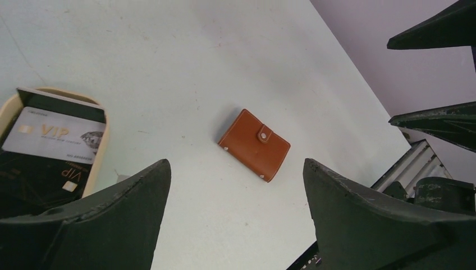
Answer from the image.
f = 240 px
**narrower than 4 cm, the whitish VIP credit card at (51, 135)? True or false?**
False.

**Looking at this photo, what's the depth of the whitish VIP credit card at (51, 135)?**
27.2 cm.

